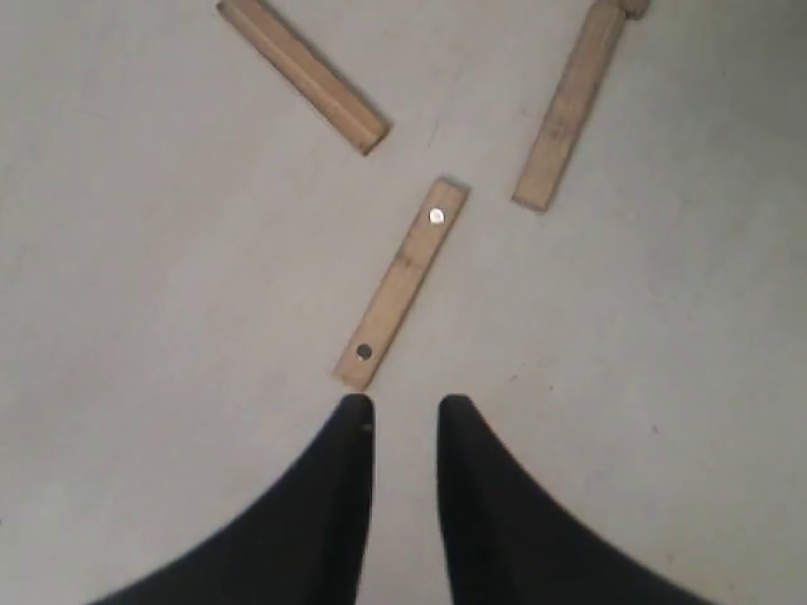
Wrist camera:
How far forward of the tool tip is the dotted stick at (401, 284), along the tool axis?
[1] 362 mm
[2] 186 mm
[2] 186 mm
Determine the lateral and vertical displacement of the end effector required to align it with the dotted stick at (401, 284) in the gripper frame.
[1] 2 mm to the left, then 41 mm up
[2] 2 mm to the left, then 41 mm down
[2] 2 mm to the left, then 41 mm down
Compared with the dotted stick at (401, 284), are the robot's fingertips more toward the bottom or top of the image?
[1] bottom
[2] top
[1] bottom
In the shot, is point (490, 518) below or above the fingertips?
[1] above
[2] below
[2] below
